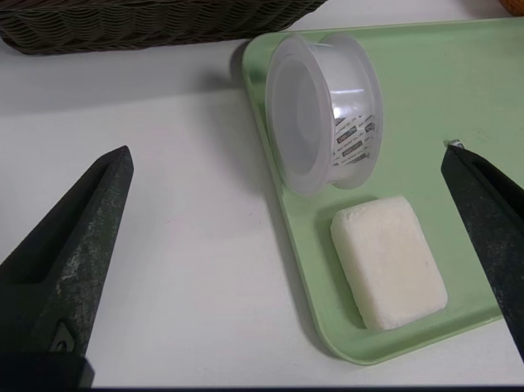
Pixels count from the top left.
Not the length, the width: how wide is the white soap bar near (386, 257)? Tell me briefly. The width across the white soap bar near (386, 257) works out to 63mm.
